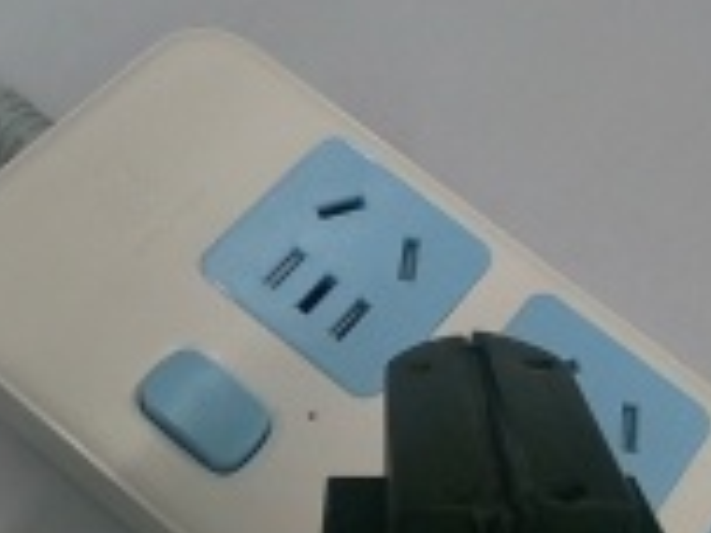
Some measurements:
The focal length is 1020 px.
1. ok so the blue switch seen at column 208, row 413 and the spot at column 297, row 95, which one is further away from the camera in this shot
the spot at column 297, row 95
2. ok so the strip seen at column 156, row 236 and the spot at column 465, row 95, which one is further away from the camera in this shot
the spot at column 465, row 95
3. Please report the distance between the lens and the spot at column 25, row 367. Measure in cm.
14.4 cm
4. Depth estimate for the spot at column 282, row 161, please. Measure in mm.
165 mm
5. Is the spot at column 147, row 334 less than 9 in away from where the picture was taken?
yes
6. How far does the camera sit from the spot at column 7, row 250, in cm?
15.1 cm
